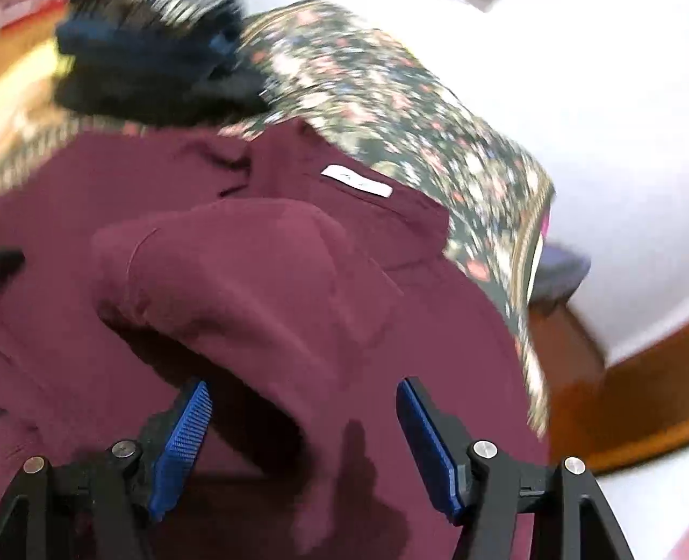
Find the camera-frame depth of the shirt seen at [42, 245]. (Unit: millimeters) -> 120 mm
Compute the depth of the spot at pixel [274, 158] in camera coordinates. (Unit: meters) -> 0.246 m
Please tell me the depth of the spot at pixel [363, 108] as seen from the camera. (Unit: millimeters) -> 361 mm
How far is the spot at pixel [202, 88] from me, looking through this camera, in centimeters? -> 30.7 cm
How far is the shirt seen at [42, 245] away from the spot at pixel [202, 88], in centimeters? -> 27.4 cm
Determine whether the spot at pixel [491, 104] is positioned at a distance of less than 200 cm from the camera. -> Yep
